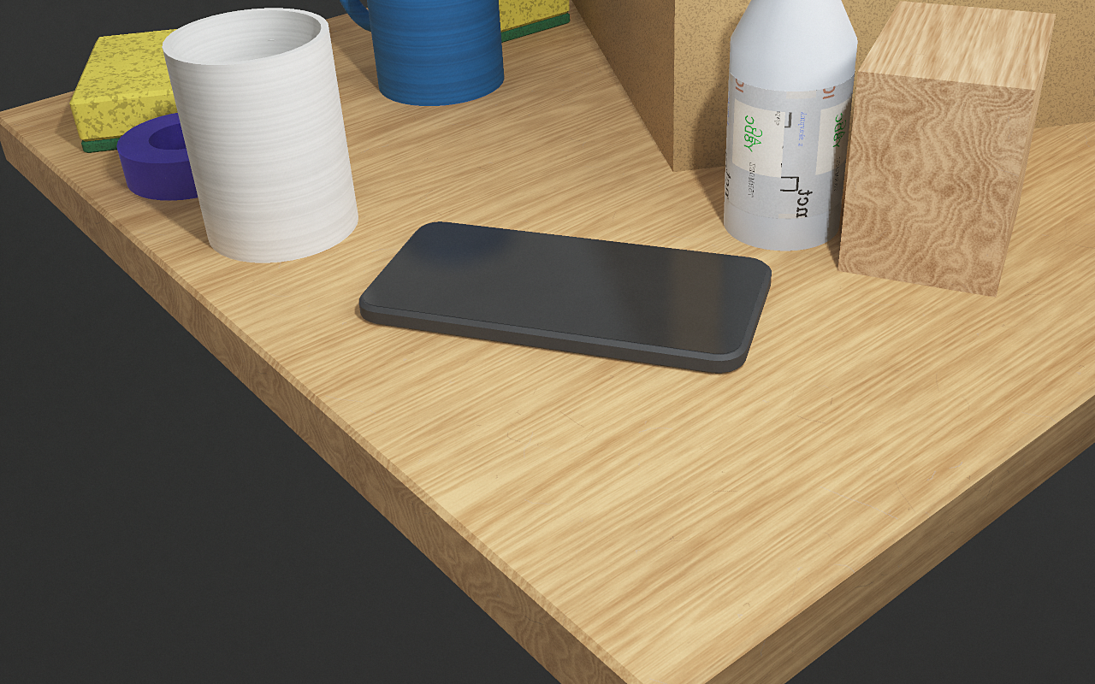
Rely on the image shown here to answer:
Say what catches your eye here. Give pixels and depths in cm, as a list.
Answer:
- block (943, 144): 42.5 cm

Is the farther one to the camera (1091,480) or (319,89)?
(1091,480)

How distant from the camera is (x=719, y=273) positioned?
1.501ft

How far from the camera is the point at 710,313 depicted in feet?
1.424

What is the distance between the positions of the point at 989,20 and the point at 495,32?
26.6cm

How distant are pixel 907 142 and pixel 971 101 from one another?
0.088ft

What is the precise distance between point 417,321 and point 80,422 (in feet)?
5.181

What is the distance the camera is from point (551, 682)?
1390 mm

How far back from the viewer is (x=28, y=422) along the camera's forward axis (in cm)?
186.9

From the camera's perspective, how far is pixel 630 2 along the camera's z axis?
0.594 m

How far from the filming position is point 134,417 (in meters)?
1.866

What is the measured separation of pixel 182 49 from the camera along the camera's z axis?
1.601 feet

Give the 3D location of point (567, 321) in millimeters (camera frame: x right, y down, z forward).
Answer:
(7, -7, 434)

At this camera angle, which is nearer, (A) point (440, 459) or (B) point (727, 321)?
(A) point (440, 459)

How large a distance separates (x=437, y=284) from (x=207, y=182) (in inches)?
4.28

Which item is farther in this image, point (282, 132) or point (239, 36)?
point (239, 36)

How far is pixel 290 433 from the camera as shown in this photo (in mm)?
1813

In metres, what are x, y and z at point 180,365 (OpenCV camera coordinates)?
(-0.615, 0.039, 1.981)
